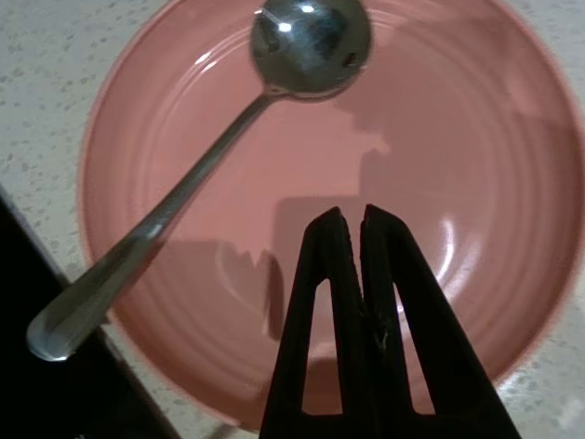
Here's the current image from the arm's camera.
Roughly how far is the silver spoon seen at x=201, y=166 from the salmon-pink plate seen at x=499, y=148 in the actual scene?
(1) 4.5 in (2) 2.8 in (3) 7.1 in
1
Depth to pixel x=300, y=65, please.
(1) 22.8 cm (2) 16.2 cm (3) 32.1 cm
1
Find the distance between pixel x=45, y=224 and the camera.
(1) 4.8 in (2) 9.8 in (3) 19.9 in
2
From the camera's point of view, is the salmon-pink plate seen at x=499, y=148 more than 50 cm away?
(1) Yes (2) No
2
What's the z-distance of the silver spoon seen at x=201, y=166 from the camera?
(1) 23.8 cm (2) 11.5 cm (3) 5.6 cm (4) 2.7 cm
1
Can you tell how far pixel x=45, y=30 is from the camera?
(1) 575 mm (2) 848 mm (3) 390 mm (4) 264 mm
4
